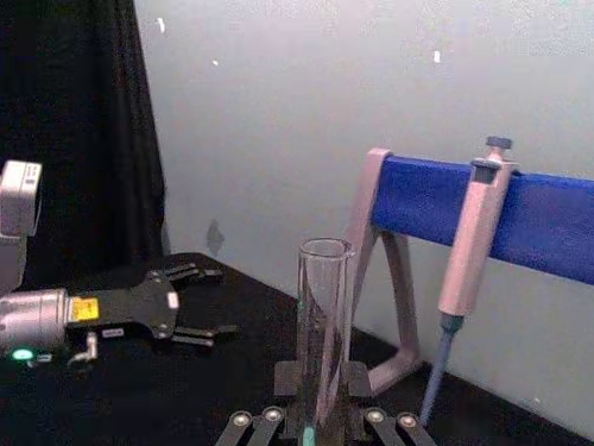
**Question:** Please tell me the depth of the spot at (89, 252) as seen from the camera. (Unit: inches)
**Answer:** 41.3 in

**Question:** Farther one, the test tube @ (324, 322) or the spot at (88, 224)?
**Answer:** the spot at (88, 224)

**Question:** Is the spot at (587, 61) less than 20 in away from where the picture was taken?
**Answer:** yes

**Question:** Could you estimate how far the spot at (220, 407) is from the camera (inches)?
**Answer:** 19.9 in

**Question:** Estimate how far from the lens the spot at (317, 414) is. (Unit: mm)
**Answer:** 138 mm

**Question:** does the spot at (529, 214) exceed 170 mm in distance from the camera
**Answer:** yes

